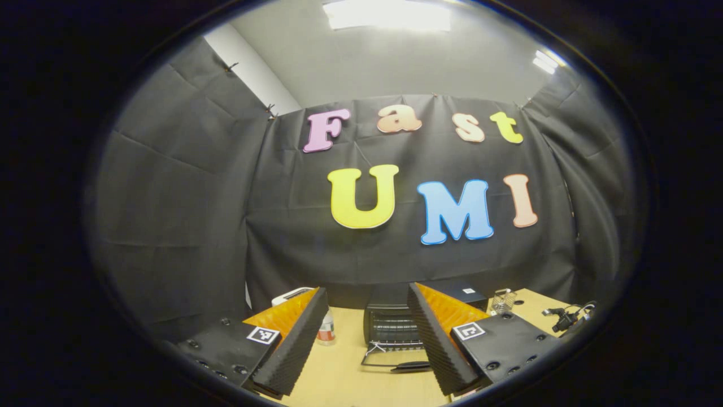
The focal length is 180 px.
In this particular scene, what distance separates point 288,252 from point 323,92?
2417 mm

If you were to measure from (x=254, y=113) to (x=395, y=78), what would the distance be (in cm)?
174.8

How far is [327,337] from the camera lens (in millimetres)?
421

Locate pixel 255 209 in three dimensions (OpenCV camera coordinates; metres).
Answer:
(-0.608, 0.012, 0.917)

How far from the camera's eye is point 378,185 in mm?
856

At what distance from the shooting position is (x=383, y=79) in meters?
1.735

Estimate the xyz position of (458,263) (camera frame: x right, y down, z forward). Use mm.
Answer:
(432, 280, 686)

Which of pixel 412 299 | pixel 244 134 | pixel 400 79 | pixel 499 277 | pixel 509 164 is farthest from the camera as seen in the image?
pixel 400 79

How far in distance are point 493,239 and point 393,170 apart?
62.8cm

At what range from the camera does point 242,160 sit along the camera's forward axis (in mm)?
904

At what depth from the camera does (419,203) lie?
2.635 ft

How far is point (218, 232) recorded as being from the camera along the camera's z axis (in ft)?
2.239

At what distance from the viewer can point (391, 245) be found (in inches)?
30.48

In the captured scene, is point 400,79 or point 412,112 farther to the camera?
point 400,79

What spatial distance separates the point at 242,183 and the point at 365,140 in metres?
0.775

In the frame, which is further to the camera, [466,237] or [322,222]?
[322,222]

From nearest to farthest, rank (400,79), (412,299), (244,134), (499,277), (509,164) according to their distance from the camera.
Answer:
(412,299) → (499,277) → (509,164) → (244,134) → (400,79)

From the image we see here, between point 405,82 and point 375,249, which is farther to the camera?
point 405,82

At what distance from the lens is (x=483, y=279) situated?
630 mm

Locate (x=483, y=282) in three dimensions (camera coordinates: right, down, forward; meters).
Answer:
(0.563, 0.391, 0.626)

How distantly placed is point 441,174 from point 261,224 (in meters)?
1.000

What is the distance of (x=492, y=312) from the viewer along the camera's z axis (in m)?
0.458

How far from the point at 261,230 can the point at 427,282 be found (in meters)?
0.884
